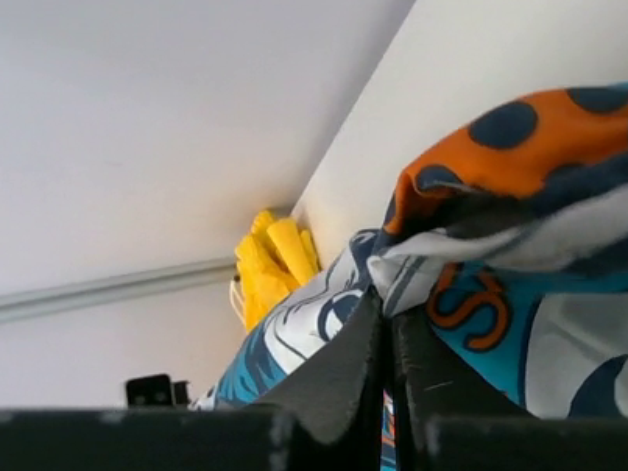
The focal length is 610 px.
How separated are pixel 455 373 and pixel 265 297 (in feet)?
2.181

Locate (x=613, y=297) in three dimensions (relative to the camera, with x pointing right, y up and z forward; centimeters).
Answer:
(7.5, -1.6, 14.7)

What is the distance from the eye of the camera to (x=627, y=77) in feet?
0.793

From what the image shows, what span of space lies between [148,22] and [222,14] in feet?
0.126

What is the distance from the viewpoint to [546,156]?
0.444ft

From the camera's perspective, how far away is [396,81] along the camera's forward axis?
0.415 m

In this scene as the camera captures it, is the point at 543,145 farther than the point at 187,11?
No

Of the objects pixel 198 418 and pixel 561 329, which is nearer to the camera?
pixel 198 418

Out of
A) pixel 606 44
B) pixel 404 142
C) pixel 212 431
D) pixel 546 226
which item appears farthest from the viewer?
pixel 404 142

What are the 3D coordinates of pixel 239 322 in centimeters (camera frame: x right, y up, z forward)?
(-11.3, -13.2, 93.9)

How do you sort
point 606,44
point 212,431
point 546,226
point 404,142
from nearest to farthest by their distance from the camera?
point 212,431 < point 546,226 < point 606,44 < point 404,142

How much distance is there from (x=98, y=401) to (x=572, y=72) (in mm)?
771

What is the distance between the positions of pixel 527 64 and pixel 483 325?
20.5cm

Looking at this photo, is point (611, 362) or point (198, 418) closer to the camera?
point (198, 418)

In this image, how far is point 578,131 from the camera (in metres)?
0.136

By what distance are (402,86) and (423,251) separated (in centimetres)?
30.8

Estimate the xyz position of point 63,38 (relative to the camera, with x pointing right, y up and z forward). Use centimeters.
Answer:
(-13.1, 10.2, 34.0)

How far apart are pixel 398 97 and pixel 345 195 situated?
148 mm

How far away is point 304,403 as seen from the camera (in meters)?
0.090

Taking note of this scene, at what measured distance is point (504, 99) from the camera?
32.2cm

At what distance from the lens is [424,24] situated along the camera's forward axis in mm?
360

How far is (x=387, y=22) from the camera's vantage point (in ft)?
1.268

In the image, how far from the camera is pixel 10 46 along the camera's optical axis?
338 mm
